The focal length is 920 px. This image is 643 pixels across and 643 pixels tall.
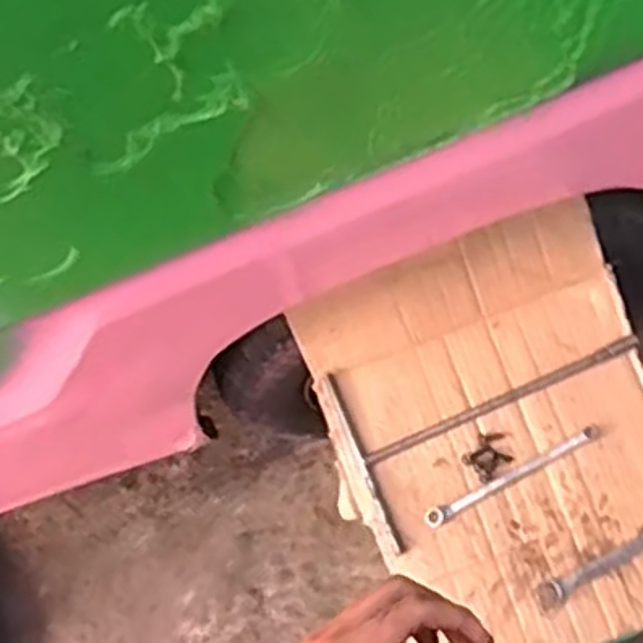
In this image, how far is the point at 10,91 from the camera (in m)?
0.514

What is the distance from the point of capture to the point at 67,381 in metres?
0.815

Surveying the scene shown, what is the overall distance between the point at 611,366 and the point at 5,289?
0.530 metres

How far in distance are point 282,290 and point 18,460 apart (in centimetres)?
34.9

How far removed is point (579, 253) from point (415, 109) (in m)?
0.339

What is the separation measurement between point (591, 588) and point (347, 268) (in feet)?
1.207

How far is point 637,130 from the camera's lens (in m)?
0.709

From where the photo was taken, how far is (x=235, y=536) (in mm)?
1376

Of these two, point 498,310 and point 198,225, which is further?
point 498,310

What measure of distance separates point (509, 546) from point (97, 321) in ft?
1.352

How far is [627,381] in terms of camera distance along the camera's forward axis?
0.864 meters

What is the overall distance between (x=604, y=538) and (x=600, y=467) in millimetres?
69

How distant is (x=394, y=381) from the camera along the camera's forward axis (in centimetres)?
92.7

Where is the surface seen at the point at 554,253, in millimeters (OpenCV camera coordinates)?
(230, -67, 890)

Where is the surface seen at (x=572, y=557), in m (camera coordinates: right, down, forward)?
(0.234, 0.221, 0.823)

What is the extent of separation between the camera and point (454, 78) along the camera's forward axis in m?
0.601

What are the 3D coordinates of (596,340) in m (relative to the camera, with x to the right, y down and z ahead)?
(0.273, 0.019, 0.884)

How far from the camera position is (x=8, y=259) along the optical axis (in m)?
0.637

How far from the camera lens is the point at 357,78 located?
58.1cm
